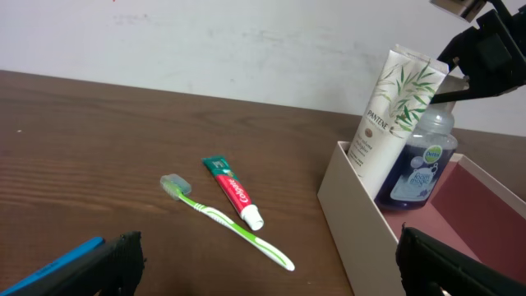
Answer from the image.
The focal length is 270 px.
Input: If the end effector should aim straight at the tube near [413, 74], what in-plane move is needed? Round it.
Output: right: 13 centimeters and up: 3 centimeters
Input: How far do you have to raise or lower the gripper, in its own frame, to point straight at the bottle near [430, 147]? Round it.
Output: down: 5 centimeters
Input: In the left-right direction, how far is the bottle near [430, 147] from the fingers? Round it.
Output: right: 18 centimeters
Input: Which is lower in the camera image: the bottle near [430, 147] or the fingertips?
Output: the fingertips
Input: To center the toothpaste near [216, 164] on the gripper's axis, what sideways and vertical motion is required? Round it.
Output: left: 7 centimeters and down: 11 centimeters
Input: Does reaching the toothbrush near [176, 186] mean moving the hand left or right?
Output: left
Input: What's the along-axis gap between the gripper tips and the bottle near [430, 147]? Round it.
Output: 19 centimeters
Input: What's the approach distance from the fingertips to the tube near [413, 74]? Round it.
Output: 17 centimeters
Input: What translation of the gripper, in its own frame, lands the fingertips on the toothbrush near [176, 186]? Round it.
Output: left: 11 centimeters, down: 11 centimeters and forward: 20 centimeters
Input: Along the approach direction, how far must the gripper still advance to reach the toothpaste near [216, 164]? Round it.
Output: 26 centimeters
